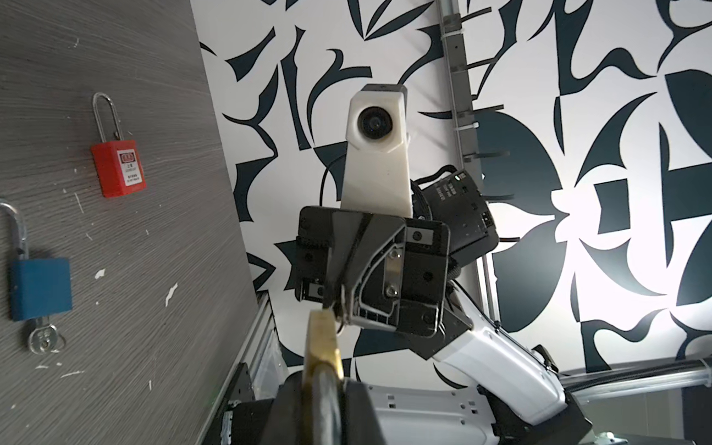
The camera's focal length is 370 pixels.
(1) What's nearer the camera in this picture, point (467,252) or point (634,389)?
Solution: point (467,252)
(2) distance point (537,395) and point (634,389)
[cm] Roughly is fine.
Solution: 55
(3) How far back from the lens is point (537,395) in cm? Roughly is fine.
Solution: 42
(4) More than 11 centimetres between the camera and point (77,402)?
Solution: yes
